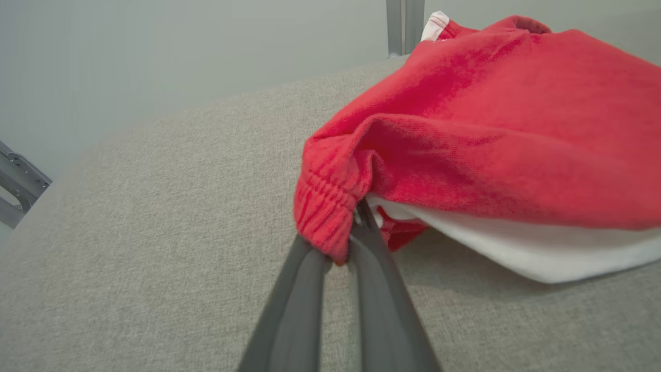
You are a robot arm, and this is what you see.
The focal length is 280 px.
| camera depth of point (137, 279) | 172 mm. |
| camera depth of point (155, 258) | 180 mm. |
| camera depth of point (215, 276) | 161 mm. |
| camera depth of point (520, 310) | 123 mm. |
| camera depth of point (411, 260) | 146 mm. |
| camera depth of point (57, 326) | 163 mm. |
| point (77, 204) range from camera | 246 mm. |
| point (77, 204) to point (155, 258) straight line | 140 mm. |
